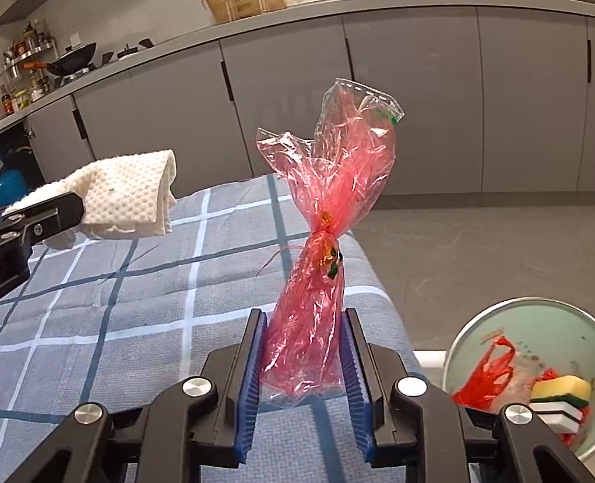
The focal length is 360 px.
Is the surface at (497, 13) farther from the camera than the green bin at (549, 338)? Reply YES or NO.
YES.
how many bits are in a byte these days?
eight bits
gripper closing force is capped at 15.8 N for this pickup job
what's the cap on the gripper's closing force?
15.8 N
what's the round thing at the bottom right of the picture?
a pale green bin or basin
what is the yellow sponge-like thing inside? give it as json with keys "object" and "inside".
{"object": "yellow sponge-like thing", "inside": "round container"}
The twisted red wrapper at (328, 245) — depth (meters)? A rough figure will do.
0.13 m.
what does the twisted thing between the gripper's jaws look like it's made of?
it looks like thin, see-through plastic.
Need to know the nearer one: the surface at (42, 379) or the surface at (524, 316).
The surface at (42, 379).
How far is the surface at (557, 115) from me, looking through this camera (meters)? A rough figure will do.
0.92 m.
